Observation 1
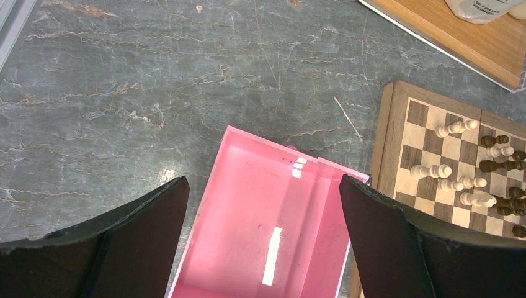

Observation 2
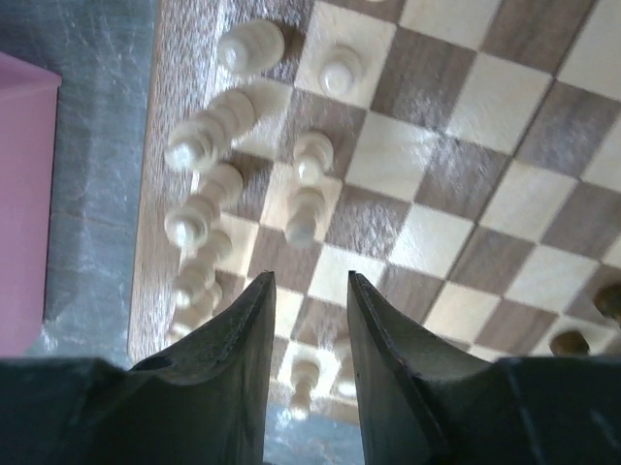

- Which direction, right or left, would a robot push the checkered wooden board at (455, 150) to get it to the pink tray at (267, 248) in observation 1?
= left
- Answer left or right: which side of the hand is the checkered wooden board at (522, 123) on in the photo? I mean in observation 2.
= right
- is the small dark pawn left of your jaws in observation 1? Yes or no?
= no
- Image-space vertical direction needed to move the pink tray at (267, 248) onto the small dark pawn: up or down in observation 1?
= up
